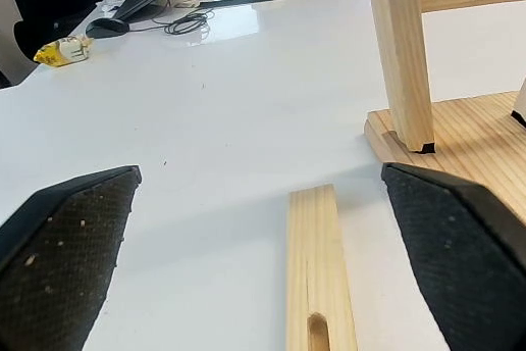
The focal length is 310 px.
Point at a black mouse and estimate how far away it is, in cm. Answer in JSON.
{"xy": [103, 28], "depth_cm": 70.9}
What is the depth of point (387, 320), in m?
0.169
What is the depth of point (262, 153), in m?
0.299
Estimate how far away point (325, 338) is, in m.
0.157
